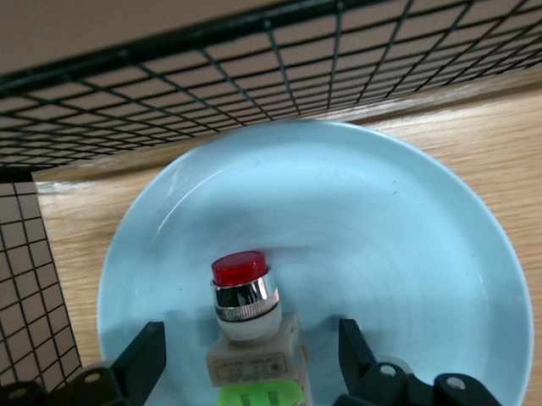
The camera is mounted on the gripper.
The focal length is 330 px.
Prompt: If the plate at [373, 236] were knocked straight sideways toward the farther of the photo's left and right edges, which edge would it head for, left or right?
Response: Left

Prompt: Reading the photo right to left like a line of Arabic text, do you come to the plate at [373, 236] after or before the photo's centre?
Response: Before

